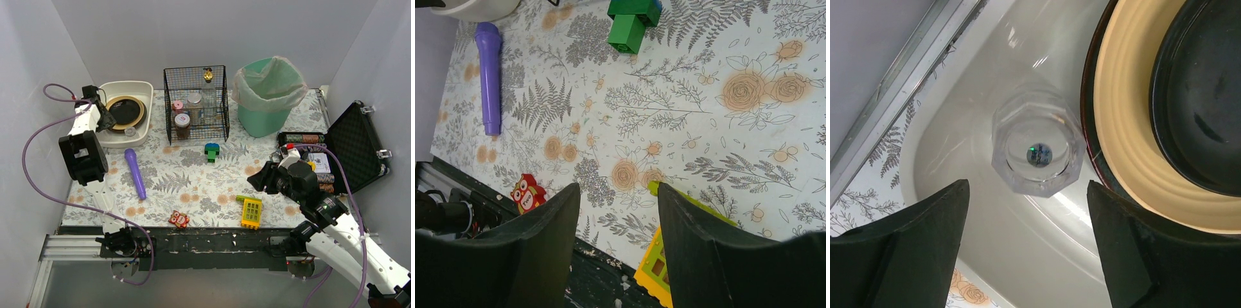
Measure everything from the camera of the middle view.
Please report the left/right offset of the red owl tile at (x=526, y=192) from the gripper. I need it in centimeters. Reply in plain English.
Something like 15 cm left.

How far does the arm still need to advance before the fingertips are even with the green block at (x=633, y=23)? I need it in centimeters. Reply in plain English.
It's 25 cm.

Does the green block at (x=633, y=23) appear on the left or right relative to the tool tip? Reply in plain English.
Right, I think.

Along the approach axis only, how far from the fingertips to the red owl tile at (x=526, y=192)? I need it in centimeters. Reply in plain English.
I'd say 14 cm.

